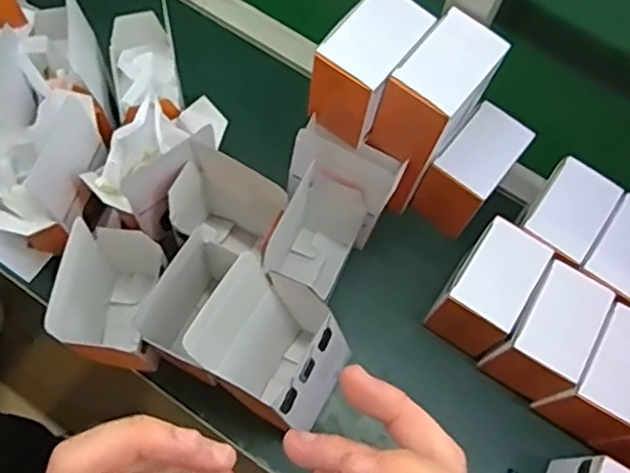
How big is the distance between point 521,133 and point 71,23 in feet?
1.482

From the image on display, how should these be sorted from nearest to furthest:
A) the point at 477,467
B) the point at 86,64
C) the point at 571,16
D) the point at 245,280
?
the point at 245,280 < the point at 86,64 < the point at 477,467 < the point at 571,16

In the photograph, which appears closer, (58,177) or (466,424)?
(58,177)

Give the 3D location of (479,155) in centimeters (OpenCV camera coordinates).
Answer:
(16.4, -8.2, 66.5)

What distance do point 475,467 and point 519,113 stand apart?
649mm

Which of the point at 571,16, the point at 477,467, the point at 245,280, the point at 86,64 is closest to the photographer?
the point at 245,280

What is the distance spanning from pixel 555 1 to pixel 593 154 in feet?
0.887

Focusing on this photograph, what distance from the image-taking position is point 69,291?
54.1cm

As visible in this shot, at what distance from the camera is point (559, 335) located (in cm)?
60.3

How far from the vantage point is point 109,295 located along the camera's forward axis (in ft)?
2.235

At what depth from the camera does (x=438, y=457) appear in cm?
24.8

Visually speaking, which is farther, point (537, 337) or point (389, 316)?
point (389, 316)

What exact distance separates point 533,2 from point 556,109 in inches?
7.50

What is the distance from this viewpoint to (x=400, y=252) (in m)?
0.768

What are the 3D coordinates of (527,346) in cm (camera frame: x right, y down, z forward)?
(18.7, 9.7, 59.9)

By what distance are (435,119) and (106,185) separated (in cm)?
29.9

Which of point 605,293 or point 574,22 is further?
point 574,22

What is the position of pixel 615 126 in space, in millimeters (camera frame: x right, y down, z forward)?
(500, -183, 1109)

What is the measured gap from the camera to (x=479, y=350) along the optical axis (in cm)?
65.9

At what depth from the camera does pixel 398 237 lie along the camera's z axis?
0.768m

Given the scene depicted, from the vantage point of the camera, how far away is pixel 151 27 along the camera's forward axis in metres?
0.664

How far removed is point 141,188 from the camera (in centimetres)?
59.1

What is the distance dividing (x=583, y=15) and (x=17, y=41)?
83.0 cm
